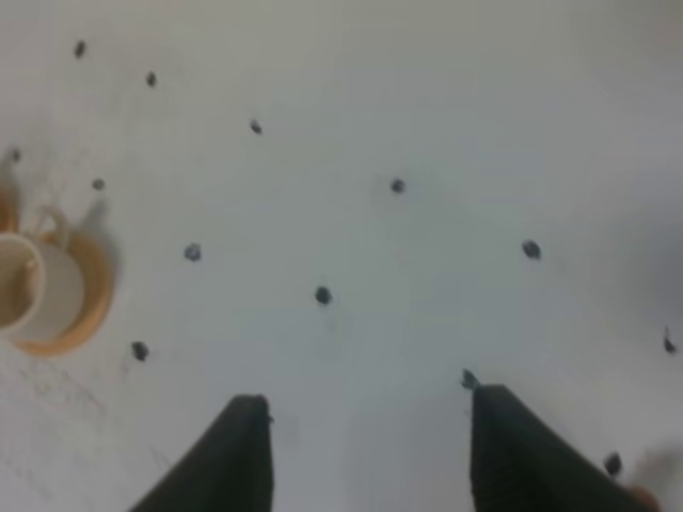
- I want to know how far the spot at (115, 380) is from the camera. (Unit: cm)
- 36.1 centimeters.
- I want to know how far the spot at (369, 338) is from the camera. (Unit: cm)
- 33.4 centimeters.
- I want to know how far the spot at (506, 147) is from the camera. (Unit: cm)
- 34.1 centimeters.
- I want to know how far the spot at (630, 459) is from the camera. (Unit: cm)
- 29.3 centimeters.
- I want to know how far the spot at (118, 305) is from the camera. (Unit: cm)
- 37.0 centimeters.
